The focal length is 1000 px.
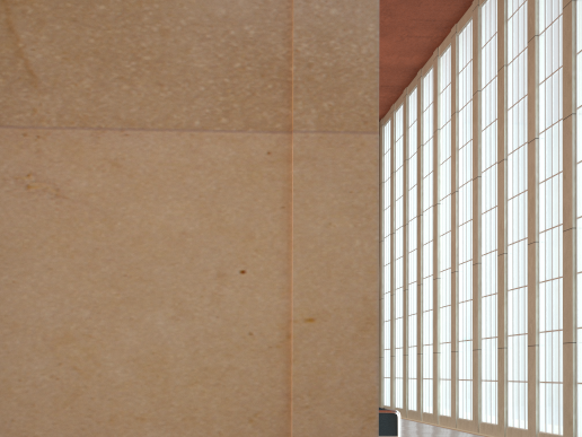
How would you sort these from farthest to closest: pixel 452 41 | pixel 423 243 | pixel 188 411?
pixel 423 243
pixel 452 41
pixel 188 411

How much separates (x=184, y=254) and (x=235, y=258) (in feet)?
1.05

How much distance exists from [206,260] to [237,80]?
45.4 inches

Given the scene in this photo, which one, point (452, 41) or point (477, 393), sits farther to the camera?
point (452, 41)

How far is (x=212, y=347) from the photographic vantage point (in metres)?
6.20

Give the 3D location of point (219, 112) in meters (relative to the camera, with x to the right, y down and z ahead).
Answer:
(-0.45, -0.66, 6.43)

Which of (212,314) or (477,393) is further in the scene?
(477,393)

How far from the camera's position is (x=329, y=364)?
20.5 feet

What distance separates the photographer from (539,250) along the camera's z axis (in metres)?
34.3

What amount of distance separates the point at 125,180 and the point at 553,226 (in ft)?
93.6

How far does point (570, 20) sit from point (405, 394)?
1022 inches

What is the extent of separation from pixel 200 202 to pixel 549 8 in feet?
99.7

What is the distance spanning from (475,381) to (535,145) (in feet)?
34.9

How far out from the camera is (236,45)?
651 cm

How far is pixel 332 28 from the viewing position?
6557 millimetres

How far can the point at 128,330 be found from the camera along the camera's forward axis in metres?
6.16

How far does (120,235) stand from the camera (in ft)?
20.5

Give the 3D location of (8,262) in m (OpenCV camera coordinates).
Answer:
(-1.75, 0.27, 6.15)

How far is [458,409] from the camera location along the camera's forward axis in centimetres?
4317

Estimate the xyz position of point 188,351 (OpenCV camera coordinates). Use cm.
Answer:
(-64, 83, 618)

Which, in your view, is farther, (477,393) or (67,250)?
(477,393)

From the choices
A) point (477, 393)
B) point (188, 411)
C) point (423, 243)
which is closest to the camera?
point (188, 411)

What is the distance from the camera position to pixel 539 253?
3422cm
